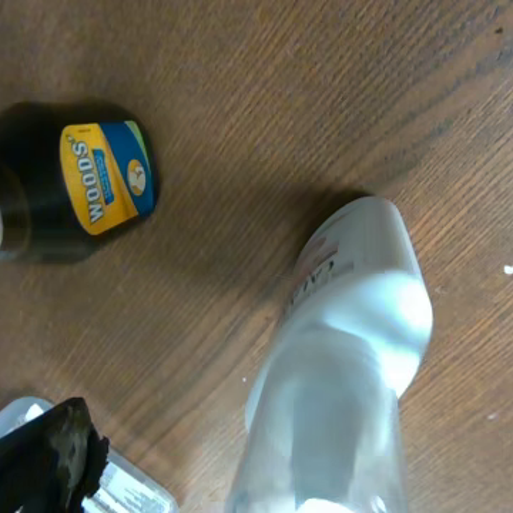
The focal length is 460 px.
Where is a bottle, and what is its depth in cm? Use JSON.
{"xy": [335, 372], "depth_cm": 9.6}
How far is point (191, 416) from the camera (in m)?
0.24
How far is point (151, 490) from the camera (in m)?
0.25
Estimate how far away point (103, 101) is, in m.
0.19
